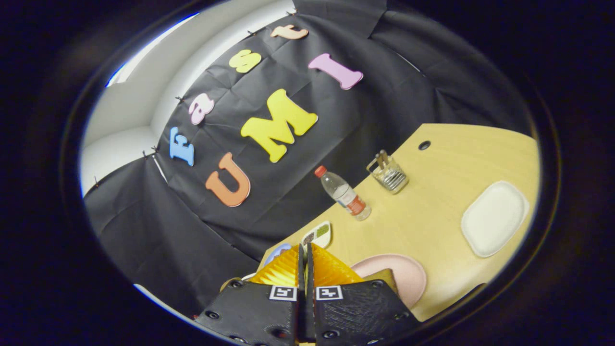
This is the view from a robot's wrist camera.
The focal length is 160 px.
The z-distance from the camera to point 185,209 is 783 mm.
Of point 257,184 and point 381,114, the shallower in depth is point 381,114.
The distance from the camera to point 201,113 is 752 mm.
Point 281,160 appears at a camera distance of 822 mm.
